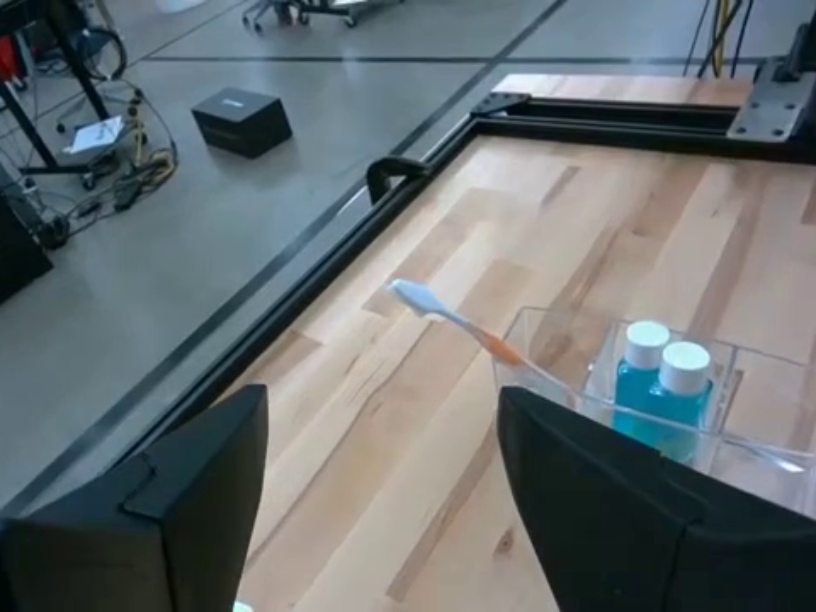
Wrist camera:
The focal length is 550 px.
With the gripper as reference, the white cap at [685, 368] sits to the right.
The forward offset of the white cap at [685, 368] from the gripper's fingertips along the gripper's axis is 17.3 cm.
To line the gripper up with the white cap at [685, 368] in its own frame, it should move 18.1 cm to the right and 7.5 cm down.
